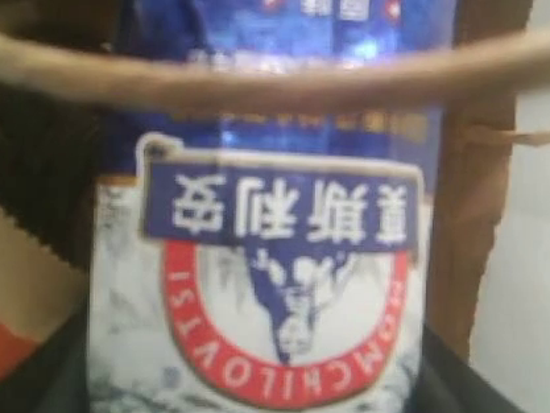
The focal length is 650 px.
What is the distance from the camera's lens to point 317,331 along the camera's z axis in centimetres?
7.5

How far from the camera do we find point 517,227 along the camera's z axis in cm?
64.2

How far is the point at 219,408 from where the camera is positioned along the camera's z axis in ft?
0.240

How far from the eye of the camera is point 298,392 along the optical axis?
0.244 feet

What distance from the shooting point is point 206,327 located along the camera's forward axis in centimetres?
7.3

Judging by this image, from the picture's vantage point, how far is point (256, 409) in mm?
74

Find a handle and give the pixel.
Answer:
(271,91)
